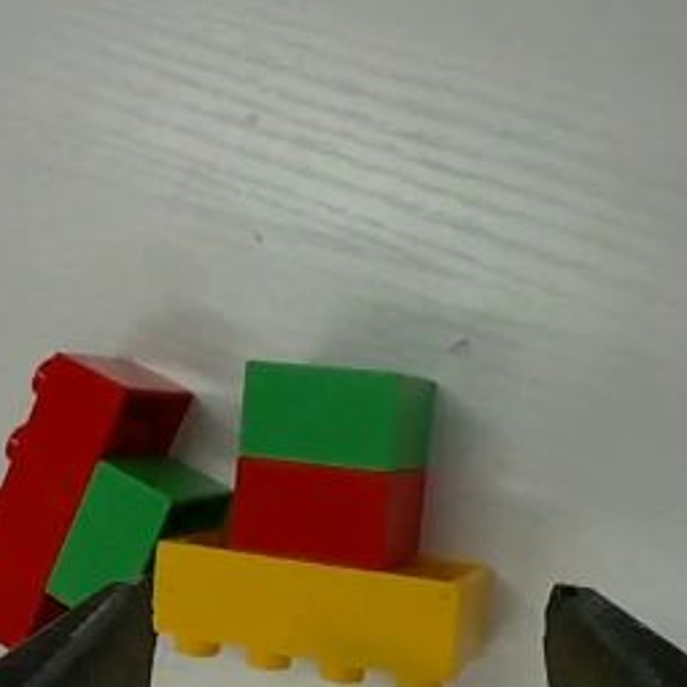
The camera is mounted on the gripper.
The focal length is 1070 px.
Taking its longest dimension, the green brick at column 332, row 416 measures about 3.8 cm.
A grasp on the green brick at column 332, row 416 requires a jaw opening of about 1.9 cm.
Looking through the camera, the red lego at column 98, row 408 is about 22.0 cm away.
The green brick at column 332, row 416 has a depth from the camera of 20.6 cm.
